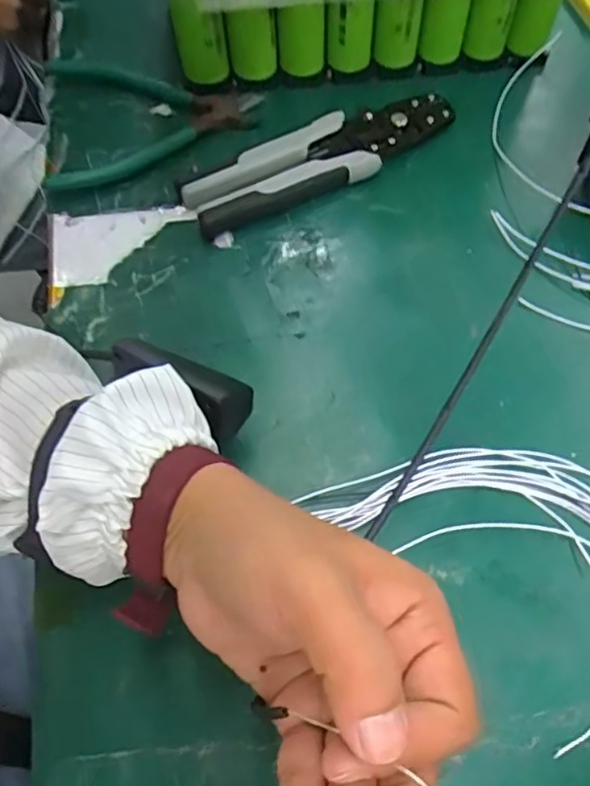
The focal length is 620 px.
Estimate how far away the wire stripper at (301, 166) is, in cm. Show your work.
Edge pixels: (186, 208), (450, 103)
Real size ≈ 19.2 cm
Size in pixels = √((450 − 186)² + (208 − 103)²) = 284 px
Distance = focal length × real size ÷ size in pixels = 620 × 19.2 ÷ 284 = 41.9 cm
